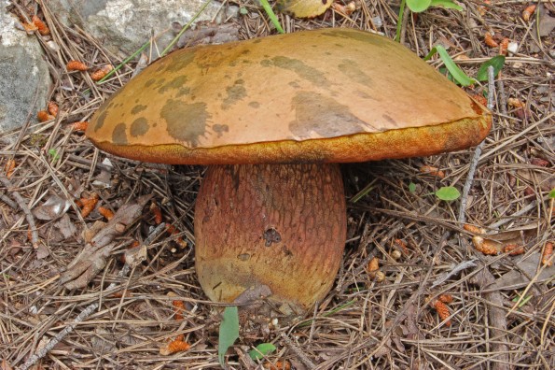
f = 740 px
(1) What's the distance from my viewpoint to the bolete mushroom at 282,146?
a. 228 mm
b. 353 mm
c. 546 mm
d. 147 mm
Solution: a.
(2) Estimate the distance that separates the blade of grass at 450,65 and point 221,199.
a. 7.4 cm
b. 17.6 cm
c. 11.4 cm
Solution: c.
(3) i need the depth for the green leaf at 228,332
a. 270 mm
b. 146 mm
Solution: a.
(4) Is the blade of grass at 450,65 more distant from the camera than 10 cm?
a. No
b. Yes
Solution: b.
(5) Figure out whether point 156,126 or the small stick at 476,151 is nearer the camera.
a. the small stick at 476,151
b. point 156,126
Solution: b.
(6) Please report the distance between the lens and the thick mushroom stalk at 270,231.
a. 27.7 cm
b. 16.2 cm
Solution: a.
